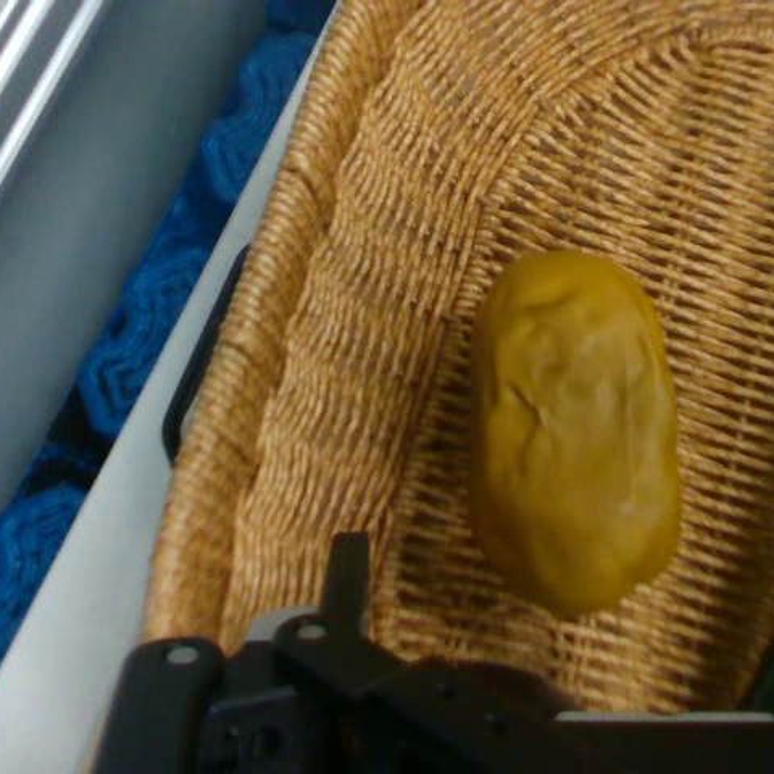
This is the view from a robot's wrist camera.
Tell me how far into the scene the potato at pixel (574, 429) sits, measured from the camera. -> about 0.231 m
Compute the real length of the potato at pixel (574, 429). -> about 0.092 m
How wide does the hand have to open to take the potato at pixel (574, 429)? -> about 0.049 m
